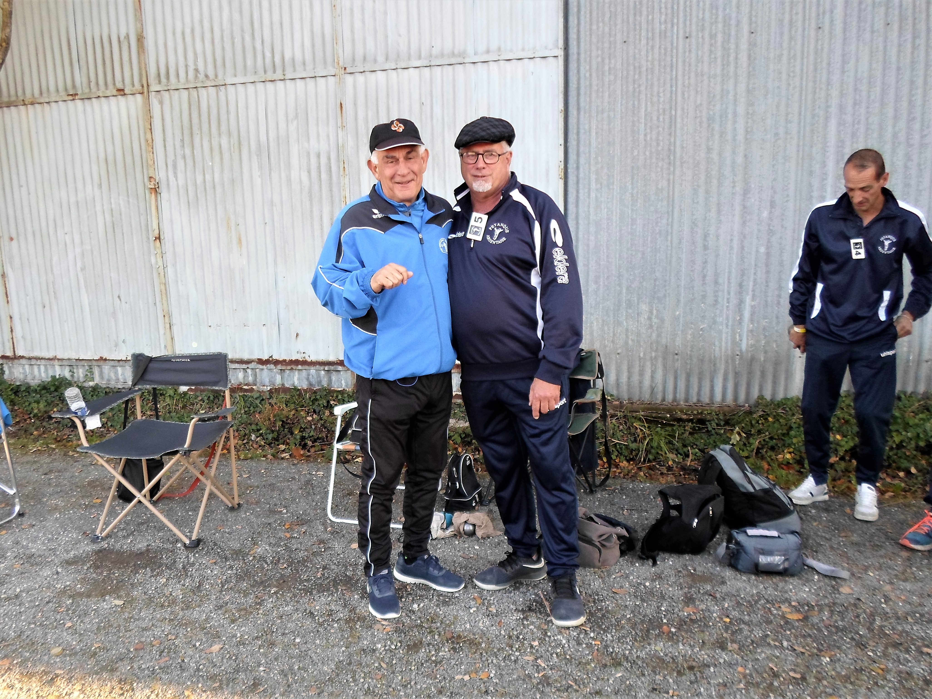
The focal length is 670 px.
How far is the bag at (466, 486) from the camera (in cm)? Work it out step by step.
Opposite edges: (463, 453), (463, 511)
Physical size ≈ 29.6 cm
Apparent size = 511 - 453 = 58 px
Distance from the camera = focal length · physical size / apparent size = 670 · 29.6 / 58 = 341.9 cm
